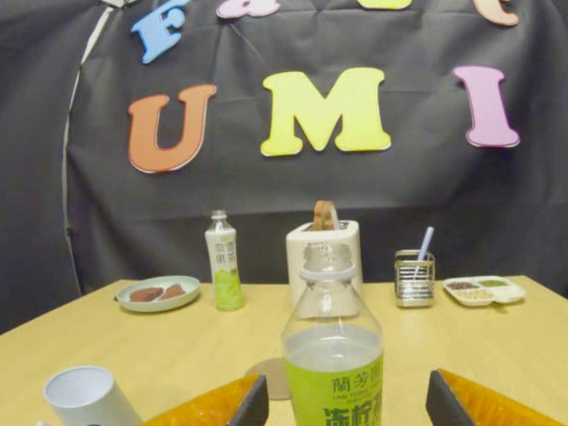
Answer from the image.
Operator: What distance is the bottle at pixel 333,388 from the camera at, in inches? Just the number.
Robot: 5.5
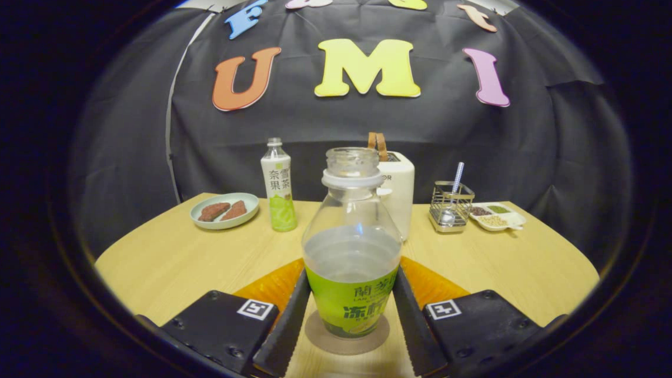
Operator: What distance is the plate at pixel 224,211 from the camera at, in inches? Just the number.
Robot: 18.9
